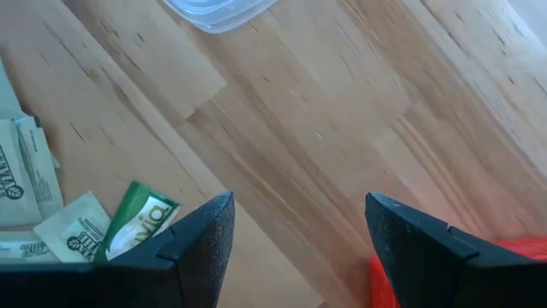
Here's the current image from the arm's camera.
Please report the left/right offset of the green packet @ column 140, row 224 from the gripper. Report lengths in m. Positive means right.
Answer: -0.093
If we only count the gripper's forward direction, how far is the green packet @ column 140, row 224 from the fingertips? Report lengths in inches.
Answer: 1.8
